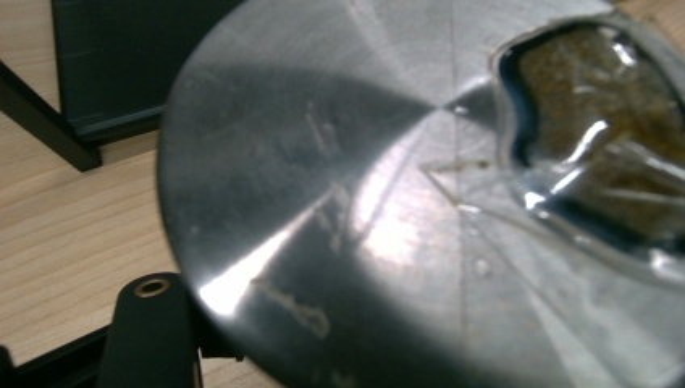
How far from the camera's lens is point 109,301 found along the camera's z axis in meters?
0.118

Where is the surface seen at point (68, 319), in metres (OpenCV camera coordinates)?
(-0.090, 0.041, 0.115)

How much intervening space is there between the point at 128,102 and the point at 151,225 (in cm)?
5.7

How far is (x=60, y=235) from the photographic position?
0.128 metres

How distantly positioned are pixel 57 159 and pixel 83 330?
0.241 feet

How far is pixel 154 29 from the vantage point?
0.589 ft

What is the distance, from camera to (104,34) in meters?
0.176

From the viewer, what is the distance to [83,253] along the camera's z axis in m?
0.125

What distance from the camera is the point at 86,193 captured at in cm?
13.6

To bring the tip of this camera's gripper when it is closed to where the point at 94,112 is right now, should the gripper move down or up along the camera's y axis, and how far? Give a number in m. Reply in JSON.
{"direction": "up", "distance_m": 0.042}

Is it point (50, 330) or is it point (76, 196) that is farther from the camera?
point (76, 196)

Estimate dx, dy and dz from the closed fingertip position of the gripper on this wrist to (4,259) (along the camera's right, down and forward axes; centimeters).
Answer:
(-12.9, 1.5, 1.0)

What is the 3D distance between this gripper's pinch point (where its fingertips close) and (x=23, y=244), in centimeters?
12.6

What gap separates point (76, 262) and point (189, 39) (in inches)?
4.59

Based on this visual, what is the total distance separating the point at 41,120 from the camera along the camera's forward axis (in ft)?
0.375

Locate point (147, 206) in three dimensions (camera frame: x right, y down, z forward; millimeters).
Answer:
(-75, 4, 134)

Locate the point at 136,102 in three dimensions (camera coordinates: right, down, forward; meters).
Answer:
(-0.088, -0.039, 0.149)

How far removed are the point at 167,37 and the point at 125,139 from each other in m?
0.063

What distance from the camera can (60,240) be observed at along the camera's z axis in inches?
5.00

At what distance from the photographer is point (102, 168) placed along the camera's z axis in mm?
141

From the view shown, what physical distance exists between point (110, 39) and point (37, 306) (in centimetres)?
13.0

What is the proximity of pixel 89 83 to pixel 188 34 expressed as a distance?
5.2 cm

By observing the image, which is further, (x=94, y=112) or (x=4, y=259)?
(x=94, y=112)

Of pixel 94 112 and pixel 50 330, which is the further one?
pixel 94 112
